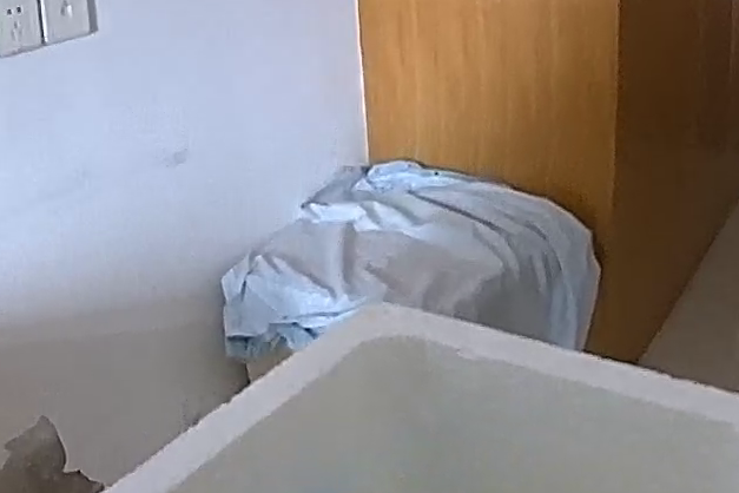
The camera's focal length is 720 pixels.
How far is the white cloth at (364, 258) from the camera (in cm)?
135.4
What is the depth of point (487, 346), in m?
0.257
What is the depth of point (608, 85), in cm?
125.9
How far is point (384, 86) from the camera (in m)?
1.508
